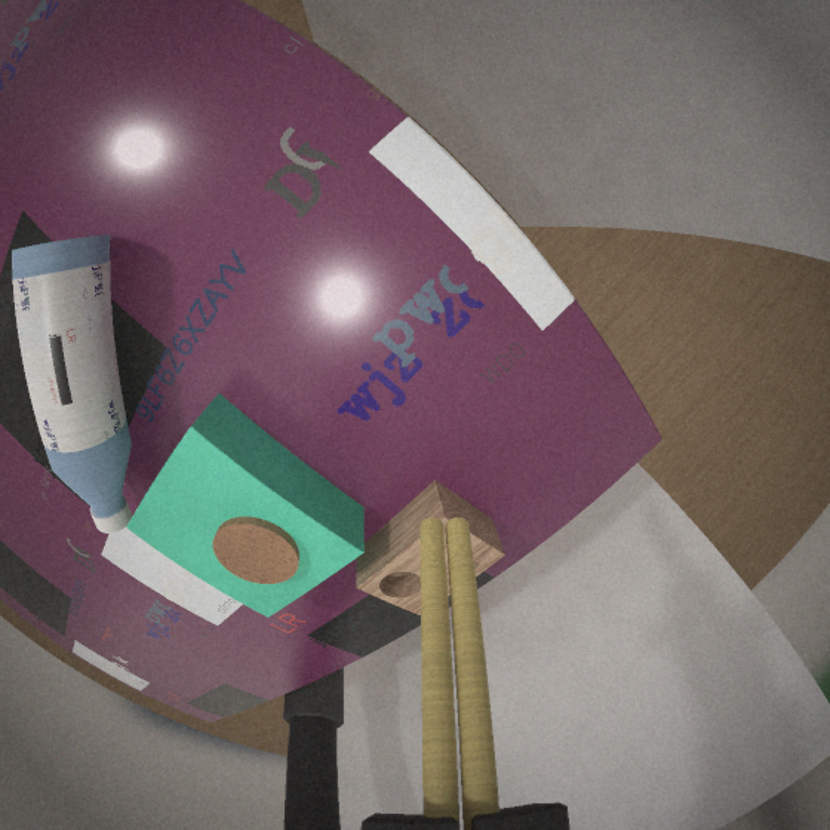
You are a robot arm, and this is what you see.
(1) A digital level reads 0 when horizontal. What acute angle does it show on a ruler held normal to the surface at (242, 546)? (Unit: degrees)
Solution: approx. 90°
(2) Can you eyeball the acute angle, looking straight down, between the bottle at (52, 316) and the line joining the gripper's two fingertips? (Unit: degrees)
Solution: approx. 82°
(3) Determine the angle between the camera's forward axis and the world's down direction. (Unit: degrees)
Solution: approx. 27°
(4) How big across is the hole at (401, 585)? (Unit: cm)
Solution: approx. 3.0 cm
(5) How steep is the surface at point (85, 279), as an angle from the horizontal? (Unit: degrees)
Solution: approx. 72°
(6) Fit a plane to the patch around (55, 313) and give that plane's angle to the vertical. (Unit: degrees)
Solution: approx. 53°
